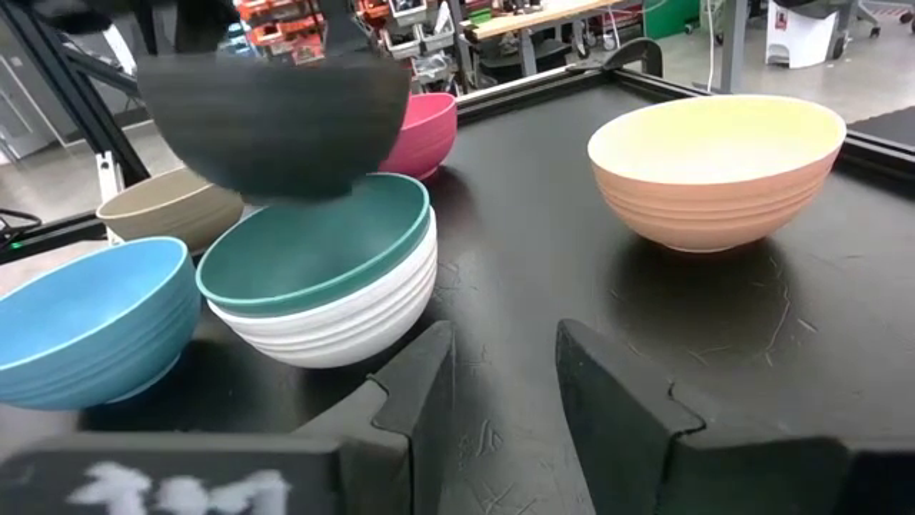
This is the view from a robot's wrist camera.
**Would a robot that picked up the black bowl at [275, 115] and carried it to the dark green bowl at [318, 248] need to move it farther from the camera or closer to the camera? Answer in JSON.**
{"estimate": "farther"}

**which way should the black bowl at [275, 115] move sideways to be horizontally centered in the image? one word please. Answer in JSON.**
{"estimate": "right"}

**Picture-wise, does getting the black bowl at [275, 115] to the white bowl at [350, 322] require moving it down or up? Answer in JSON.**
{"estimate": "down"}

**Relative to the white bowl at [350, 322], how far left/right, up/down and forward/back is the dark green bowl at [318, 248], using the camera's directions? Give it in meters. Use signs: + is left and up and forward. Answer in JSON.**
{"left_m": 0.052, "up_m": 0.043, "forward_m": 0.109}

